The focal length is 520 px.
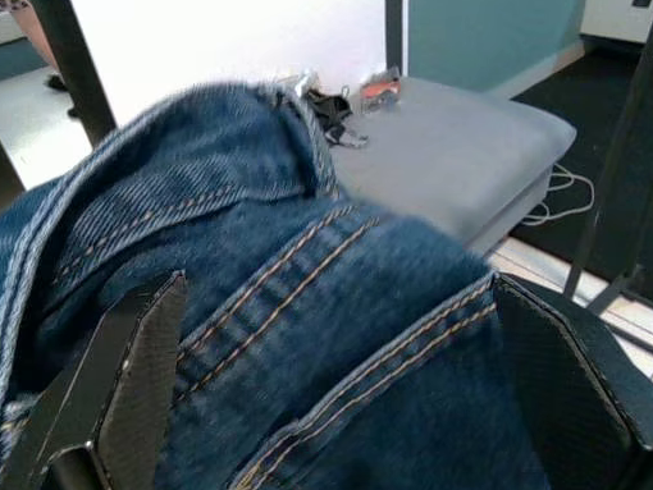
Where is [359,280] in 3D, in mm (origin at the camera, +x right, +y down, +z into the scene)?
(8, 9, 127)

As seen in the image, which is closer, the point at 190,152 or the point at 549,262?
the point at 190,152

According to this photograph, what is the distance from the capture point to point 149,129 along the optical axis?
12.0 centimetres

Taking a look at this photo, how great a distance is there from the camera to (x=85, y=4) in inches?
33.70

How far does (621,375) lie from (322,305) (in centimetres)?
6.4

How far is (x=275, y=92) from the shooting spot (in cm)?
14.1

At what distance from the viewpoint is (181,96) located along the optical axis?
0.412 feet

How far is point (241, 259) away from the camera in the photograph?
12.5 cm

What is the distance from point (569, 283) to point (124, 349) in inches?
35.93

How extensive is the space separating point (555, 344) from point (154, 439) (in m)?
0.07

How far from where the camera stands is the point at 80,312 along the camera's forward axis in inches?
4.35

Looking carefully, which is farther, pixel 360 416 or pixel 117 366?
pixel 360 416

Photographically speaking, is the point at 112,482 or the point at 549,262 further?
the point at 549,262

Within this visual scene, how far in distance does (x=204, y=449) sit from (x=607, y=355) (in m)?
0.09

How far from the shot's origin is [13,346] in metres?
0.10

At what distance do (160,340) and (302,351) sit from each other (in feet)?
0.14

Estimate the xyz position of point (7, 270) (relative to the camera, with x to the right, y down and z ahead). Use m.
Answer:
(-0.063, 0.005, 0.100)

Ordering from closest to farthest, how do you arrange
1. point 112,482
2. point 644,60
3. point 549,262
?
point 112,482
point 644,60
point 549,262

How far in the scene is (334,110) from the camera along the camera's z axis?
112.5cm

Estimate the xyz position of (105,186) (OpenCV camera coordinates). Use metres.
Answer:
(-0.050, -0.013, 0.115)

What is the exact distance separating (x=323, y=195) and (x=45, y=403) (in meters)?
0.09

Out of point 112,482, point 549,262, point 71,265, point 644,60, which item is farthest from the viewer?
point 549,262

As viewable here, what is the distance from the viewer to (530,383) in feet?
0.32
